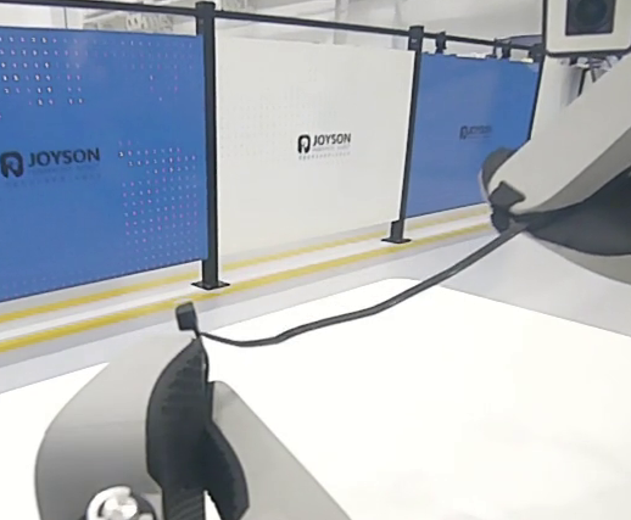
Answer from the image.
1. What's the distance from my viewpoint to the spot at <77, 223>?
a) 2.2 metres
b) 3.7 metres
a)
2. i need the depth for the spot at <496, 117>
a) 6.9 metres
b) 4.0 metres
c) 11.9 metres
b)
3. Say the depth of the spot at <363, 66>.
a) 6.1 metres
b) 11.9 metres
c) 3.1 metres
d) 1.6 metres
c)
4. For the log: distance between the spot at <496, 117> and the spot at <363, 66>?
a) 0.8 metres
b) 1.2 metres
b)
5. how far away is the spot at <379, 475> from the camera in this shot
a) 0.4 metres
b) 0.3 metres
a)
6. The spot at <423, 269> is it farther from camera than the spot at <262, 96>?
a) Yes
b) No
a)
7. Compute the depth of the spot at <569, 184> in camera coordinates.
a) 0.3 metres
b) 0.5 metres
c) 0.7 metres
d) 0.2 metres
d)
